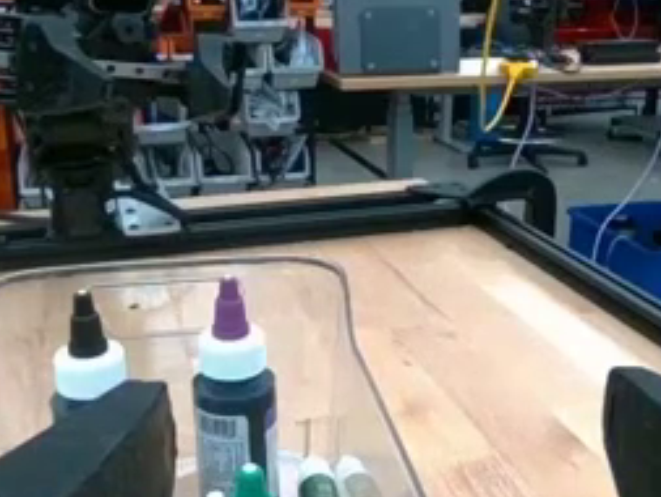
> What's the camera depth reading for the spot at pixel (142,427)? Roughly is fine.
Roughly 3 inches.
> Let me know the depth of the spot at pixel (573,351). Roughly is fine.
Roughly 22 inches.
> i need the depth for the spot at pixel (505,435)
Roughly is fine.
Roughly 18 inches.
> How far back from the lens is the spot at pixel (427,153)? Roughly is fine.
Roughly 133 inches.
